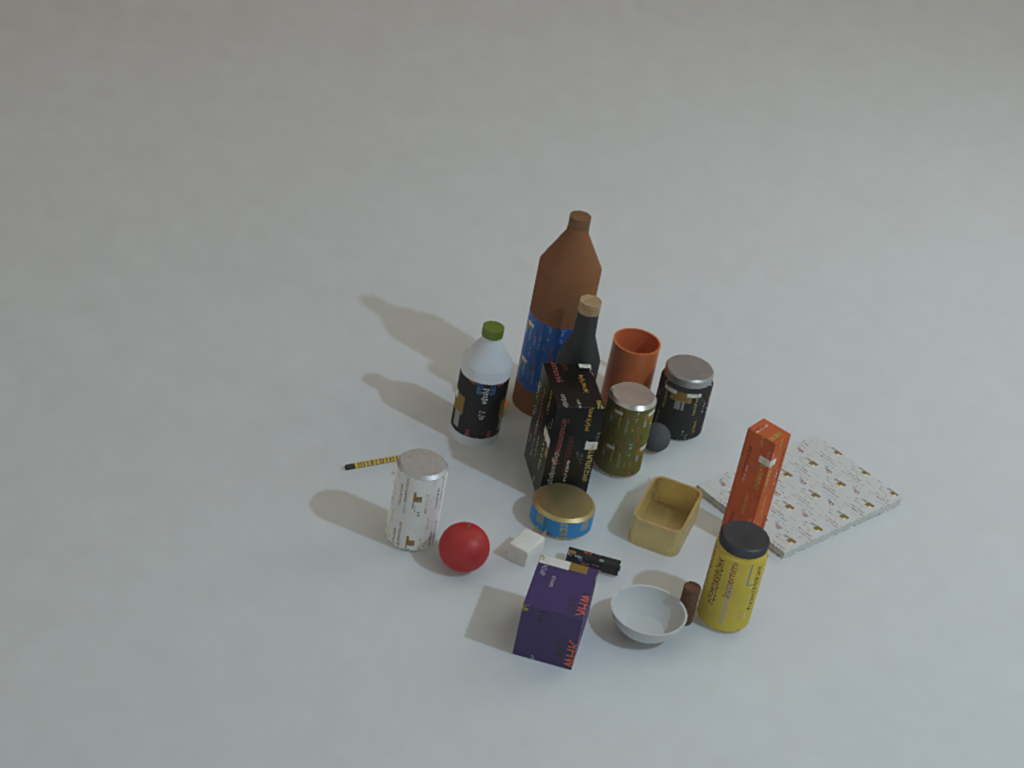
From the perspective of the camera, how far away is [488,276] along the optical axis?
3340 millimetres

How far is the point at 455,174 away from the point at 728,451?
81.6 centimetres

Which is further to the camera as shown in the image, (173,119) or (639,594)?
(173,119)

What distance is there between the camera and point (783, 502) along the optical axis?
2.947 metres

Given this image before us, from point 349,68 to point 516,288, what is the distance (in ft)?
2.450

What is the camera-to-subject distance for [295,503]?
2788 millimetres

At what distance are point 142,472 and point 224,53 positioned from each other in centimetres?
125.9

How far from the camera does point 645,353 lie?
3082mm

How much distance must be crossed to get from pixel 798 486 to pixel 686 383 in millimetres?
212

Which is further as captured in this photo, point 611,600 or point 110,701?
point 611,600

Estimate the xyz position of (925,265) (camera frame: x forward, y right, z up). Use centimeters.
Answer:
(360.1, 69.8, 20.0)

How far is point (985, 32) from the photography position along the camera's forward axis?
448.6cm

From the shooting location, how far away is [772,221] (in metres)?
3.642

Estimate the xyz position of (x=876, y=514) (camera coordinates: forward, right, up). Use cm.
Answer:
(297.7, 50.8, -18.2)

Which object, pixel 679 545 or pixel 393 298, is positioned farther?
pixel 393 298

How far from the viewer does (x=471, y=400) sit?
2917mm

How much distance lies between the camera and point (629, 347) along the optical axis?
308.4cm
